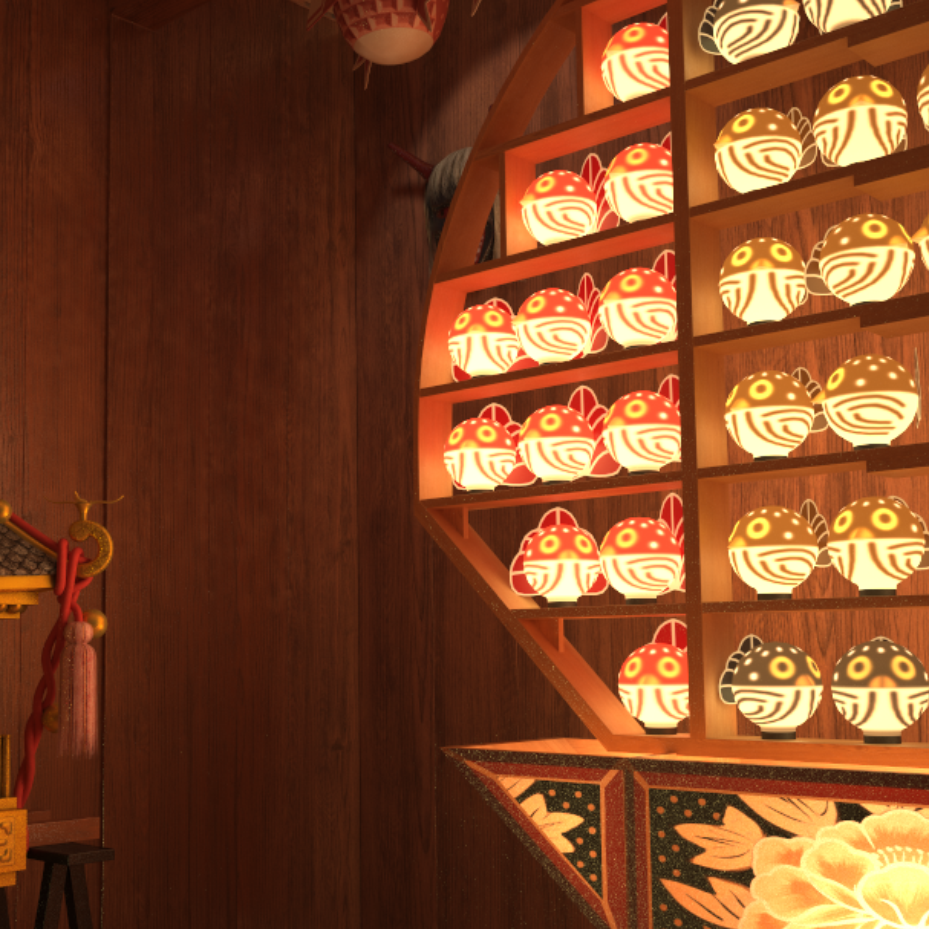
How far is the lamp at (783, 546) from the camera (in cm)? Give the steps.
Edges: (727, 551), (824, 551)
True size ~ 15.6 cm
Size in the image = 824 - 727 = 97 px
Focal length ~ 1350 px
Depth = focal length * true size / size in the image = 1350 * 15.6 / 97 = 217.1 cm
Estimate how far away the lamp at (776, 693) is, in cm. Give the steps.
Edges: (732, 652), (810, 717)
True size ~ 16.2 cm
Size in the image = sqrt((810 - 732)**2 + (717 - 652)**2) = 102 px
Depth = focal length * true size / size in the image = 1350 * 16.2 / 102 = 214.4 cm
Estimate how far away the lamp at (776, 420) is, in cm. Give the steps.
Edges: (724, 414), (815, 414)
True size ~ 14.8 cm
Size in the image = 815 - 724 = 91 px
Depth = focal length * true size / size in the image = 1350 * 14.8 / 91 = 219.6 cm
